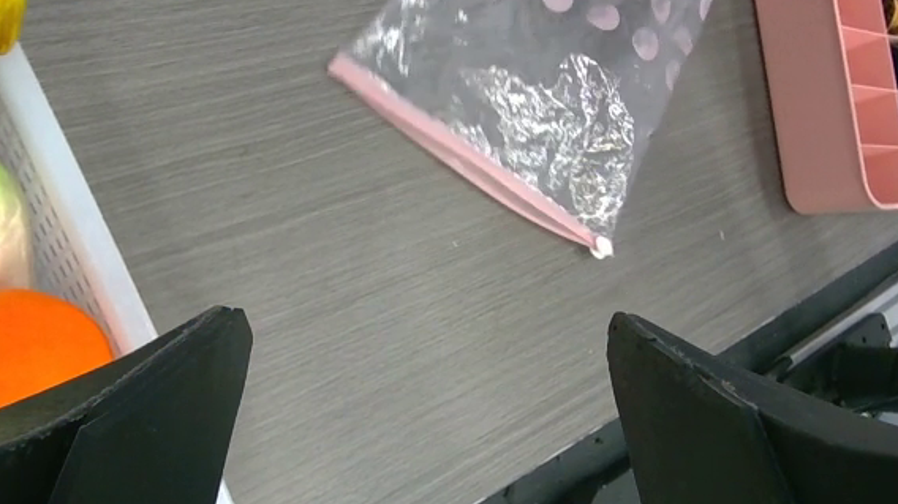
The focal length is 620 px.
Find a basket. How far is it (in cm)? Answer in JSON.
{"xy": [826, 43], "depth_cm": 57.3}
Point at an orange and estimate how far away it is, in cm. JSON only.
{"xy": [7, 345], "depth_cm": 22.1}
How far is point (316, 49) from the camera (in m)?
0.415
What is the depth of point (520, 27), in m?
0.498
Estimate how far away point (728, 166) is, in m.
0.593
